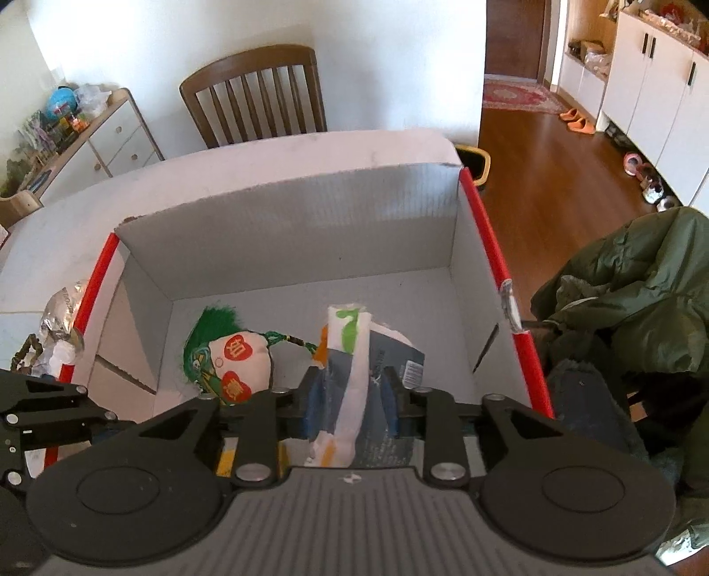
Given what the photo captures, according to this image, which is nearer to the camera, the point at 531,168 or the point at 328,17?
the point at 328,17

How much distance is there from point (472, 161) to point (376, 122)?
379mm

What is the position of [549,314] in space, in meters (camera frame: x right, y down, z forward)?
(0.472, 0.046, 0.691)

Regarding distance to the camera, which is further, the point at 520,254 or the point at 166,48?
the point at 520,254

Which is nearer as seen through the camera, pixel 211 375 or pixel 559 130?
pixel 211 375

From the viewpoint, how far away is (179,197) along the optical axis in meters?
0.410

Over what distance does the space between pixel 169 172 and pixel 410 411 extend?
536 mm

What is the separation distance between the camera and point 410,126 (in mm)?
1100

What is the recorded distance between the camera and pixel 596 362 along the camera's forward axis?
0.422m

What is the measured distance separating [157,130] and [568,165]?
2046 millimetres

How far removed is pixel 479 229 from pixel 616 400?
0.474 m

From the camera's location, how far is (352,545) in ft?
0.120

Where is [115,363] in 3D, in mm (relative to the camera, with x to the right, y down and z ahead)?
(-184, 53, 208)

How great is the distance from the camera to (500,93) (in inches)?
76.23

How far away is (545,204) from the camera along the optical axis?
1.321 meters

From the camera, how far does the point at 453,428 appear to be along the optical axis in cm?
7.4

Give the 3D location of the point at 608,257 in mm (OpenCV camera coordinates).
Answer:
(437, -65, 438)

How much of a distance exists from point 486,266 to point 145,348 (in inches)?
10.79

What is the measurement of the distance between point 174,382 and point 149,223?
0.455ft

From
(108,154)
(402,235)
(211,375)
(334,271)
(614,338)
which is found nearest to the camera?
(211,375)

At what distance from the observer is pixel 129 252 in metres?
0.237

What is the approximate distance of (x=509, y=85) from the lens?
202.0 cm

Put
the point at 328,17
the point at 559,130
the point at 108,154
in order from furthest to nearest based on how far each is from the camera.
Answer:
the point at 559,130 > the point at 108,154 > the point at 328,17
